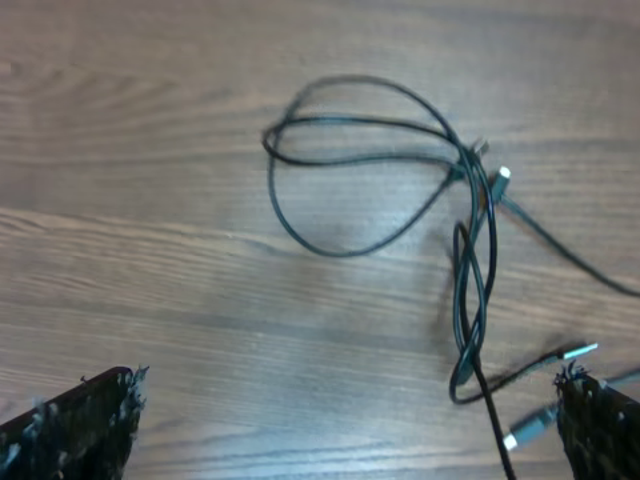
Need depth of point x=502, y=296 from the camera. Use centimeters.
36.0 centimeters or so.

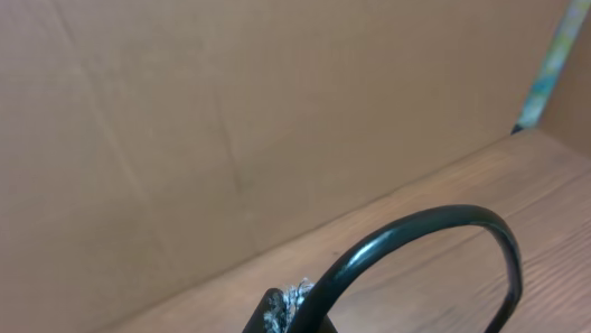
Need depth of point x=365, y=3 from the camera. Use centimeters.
50.2 centimeters or so.

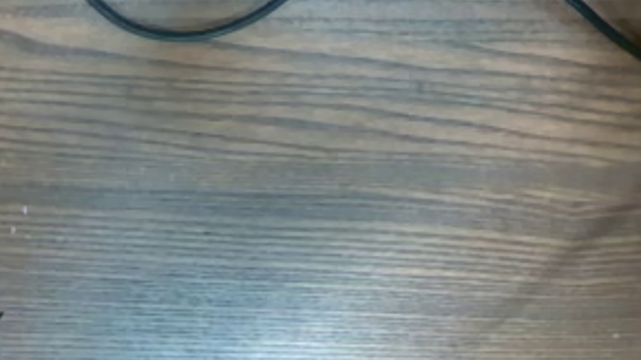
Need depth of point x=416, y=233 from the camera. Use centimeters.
33.9 centimeters or so.

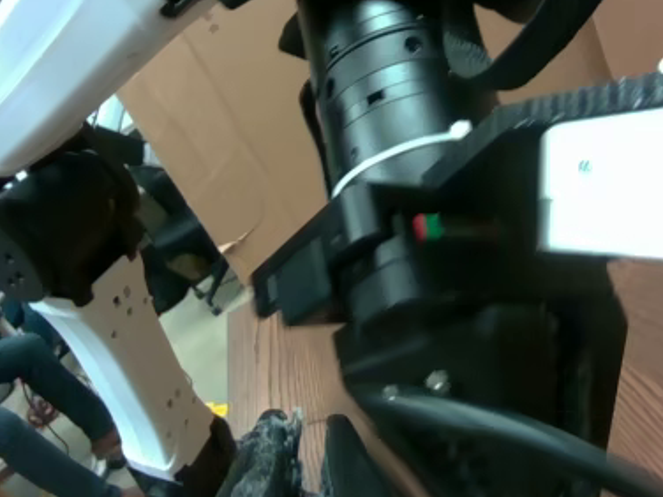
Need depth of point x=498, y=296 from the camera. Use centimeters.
12.9 centimeters or so.

